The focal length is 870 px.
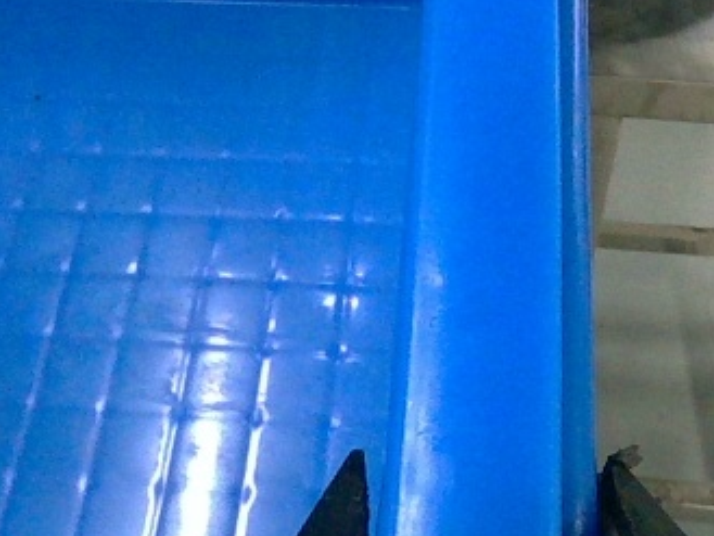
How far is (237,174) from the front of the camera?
0.898ft

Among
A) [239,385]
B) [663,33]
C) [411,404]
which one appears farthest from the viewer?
[663,33]

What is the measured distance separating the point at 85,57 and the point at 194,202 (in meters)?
0.07

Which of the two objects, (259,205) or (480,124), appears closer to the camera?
(480,124)

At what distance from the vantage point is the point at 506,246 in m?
0.08

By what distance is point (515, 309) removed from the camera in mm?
81

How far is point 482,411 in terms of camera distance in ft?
0.26

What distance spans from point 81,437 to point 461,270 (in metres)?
0.19

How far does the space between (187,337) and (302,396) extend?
0.04 metres

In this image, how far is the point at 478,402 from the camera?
78 mm

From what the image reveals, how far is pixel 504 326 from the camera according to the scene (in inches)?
3.19

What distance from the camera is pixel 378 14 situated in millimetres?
285

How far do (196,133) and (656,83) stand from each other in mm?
586

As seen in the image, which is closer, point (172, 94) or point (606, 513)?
point (606, 513)

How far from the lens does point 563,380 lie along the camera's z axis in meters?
0.08

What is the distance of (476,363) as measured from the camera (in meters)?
0.08

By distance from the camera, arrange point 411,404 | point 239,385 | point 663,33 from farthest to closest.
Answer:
point 663,33 > point 239,385 > point 411,404

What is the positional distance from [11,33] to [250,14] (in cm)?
8.2

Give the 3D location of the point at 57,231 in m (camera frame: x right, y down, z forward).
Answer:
(-0.092, -0.011, 0.272)

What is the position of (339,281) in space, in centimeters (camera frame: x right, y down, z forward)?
(-0.5, 0.4, 25.7)

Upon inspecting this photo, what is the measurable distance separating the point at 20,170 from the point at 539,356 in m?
0.24

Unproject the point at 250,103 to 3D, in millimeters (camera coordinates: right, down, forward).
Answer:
(-34, -53, 282)

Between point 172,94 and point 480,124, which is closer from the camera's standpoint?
point 480,124
